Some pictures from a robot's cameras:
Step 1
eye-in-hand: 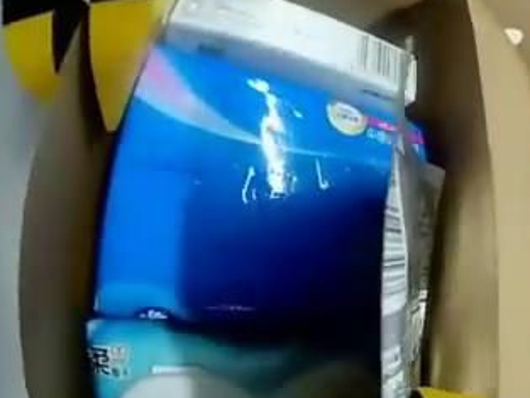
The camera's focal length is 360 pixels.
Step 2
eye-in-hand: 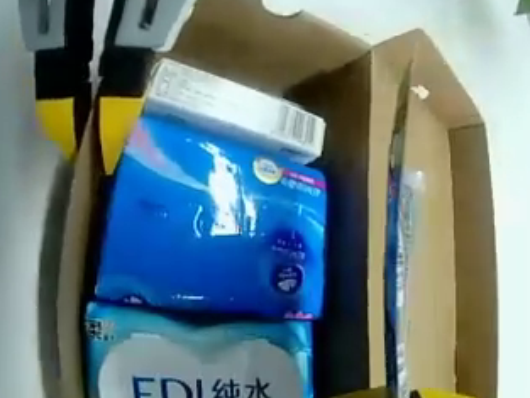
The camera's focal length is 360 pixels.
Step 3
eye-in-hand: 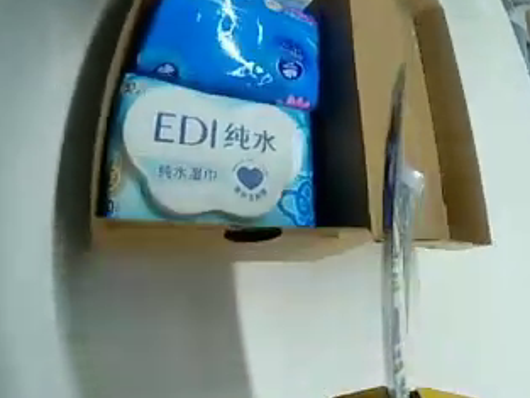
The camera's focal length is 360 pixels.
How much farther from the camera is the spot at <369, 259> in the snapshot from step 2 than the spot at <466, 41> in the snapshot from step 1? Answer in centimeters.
5
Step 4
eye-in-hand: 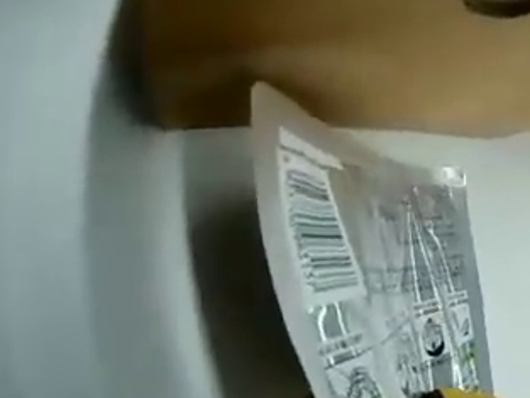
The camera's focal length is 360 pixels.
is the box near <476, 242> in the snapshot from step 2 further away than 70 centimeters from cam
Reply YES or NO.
NO.
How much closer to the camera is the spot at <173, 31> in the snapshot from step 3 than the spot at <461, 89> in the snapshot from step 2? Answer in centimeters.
6
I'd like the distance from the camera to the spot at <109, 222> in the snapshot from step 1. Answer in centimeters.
11
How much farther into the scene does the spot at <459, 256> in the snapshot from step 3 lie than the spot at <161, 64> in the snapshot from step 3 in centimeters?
17
